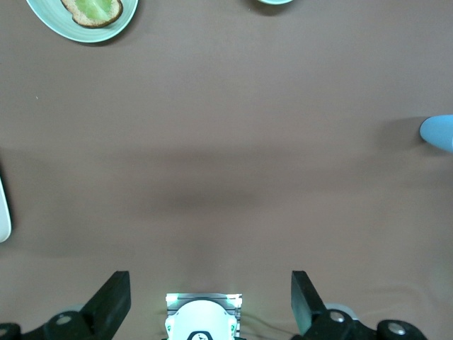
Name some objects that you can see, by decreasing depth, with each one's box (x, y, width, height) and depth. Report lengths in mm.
- white plastic object: [0, 178, 11, 65]; 592 mm
- blue plastic object: [420, 115, 33, 37]; 557 mm
- light green plate: [27, 0, 112, 43]; 487 mm

